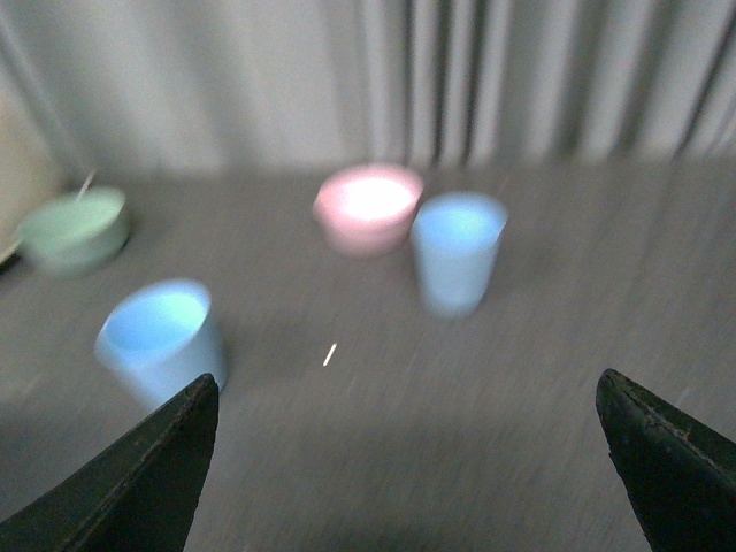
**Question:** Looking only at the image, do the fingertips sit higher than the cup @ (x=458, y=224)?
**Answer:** No.

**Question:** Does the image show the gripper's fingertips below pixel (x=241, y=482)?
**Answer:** No.

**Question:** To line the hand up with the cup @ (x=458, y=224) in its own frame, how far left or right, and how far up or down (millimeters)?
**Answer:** 75 millimetres right, then 100 millimetres down.

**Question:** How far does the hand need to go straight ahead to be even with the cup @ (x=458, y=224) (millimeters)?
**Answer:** 324 millimetres.

